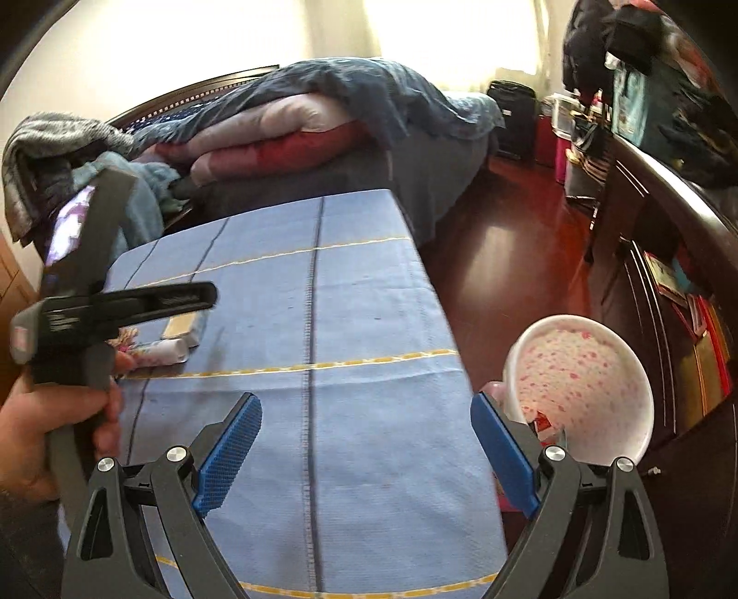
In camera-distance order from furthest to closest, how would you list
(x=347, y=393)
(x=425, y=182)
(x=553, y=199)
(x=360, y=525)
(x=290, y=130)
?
(x=553, y=199), (x=425, y=182), (x=290, y=130), (x=347, y=393), (x=360, y=525)

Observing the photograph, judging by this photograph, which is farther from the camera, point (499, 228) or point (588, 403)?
point (499, 228)

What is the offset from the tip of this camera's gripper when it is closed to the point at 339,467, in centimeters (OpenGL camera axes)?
(-1.6, -5.3, -2.1)

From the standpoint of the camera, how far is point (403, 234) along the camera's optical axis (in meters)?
0.31

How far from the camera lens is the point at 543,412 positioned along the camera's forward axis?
0.43 meters

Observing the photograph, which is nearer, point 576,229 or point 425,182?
point 425,182

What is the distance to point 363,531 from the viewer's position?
0.401 feet

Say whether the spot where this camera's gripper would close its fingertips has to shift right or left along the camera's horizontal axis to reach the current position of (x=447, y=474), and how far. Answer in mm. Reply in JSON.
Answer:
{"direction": "right", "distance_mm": 47}

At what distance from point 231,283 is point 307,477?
0.734ft

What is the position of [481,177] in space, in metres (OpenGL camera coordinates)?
(0.828, 0.986, -1.696)

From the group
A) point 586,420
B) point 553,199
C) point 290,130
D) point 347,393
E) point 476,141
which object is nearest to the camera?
point 347,393

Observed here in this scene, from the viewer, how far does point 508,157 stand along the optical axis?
78.83 inches

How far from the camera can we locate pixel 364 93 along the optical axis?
14.53 inches

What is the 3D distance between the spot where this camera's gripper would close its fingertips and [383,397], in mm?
54

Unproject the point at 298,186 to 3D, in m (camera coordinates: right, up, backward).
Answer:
(-0.135, 0.267, -0.523)

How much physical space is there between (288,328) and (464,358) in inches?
25.93

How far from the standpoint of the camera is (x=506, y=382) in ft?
0.86

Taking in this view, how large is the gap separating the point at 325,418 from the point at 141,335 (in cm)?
24.5

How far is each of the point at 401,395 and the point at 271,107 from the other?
0.57 meters

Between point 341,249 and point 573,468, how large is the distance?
0.29 meters

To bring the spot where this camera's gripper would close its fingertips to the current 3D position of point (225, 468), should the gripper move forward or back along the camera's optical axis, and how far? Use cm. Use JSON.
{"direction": "back", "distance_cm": 5.6}

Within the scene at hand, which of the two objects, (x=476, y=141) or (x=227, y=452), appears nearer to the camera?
(x=227, y=452)

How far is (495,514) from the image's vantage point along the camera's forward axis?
117mm

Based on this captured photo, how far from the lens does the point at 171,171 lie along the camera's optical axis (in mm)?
630

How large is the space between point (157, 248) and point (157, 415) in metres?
0.37

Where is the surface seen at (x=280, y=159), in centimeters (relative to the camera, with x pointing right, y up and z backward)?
(-16.8, 31.5, -48.6)

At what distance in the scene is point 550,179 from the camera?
1714mm
